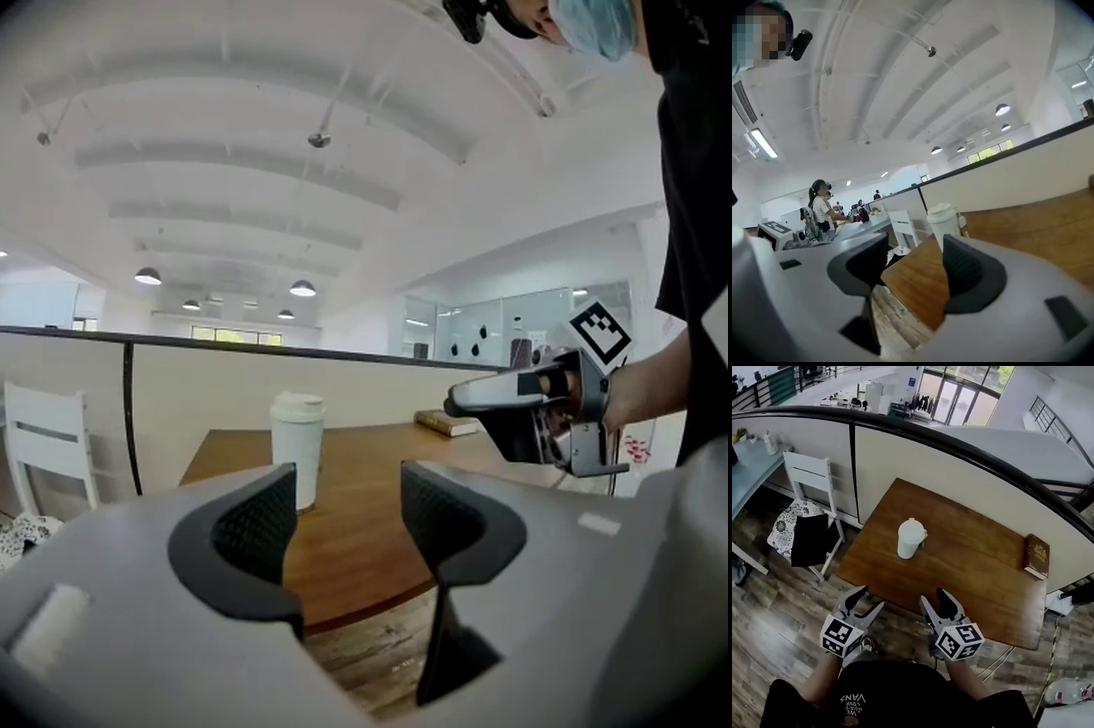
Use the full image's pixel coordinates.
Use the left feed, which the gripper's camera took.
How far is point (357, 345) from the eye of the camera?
16.185ft

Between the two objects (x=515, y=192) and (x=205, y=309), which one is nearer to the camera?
(x=515, y=192)

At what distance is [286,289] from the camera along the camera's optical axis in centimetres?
566.6

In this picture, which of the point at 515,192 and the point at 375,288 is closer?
the point at 515,192

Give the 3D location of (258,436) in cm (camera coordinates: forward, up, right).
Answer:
(61.2, -22.6, -33.0)

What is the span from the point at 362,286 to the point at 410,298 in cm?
108.1

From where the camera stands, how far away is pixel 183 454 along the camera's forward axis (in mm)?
546

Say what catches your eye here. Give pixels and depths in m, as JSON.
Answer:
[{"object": "bottle", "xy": [296, 449], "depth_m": 0.294}]

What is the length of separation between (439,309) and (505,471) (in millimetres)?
4748

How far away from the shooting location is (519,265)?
2.313 metres

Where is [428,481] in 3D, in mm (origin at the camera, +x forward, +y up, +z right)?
(93, -56, 31)

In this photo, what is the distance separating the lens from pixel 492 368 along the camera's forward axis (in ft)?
4.137

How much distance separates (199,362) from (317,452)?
0.522 metres

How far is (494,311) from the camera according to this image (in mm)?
3880

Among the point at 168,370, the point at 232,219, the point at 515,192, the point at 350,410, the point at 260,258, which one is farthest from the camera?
the point at 260,258

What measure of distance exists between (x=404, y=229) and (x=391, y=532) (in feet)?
13.215

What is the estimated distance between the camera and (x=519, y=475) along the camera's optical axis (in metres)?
0.447

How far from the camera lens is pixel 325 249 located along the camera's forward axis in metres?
4.421
